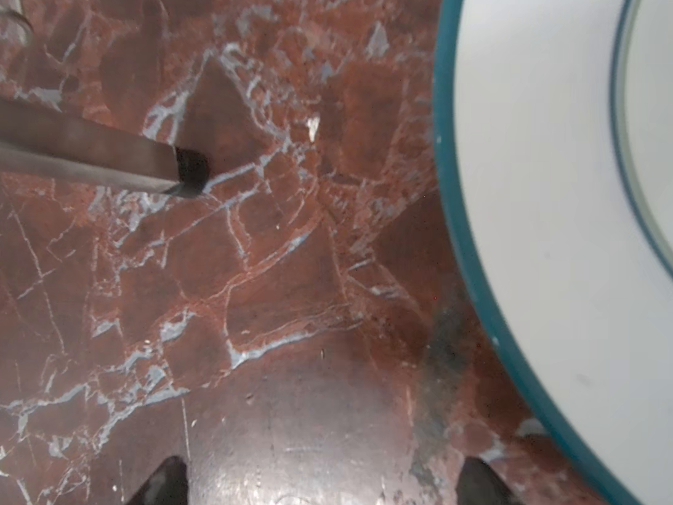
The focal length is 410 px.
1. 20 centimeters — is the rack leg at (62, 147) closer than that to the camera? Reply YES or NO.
YES
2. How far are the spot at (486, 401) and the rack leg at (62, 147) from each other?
~12.1 centimeters
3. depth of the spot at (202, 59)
About 14.0 centimeters.
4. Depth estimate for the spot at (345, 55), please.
Roughly 12.2 centimeters from the viewpoint.
